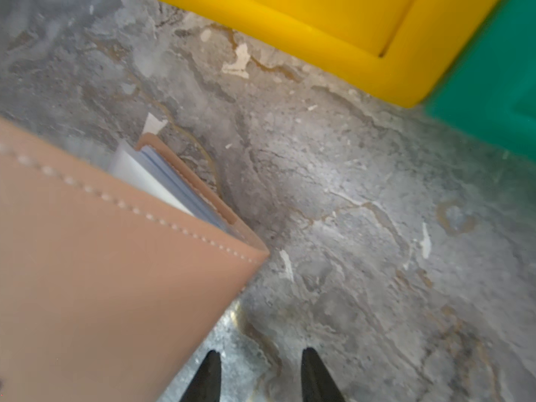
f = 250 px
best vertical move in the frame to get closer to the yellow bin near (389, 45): up
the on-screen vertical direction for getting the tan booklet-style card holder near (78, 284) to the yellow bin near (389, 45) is up
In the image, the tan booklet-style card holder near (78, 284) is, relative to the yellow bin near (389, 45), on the left.
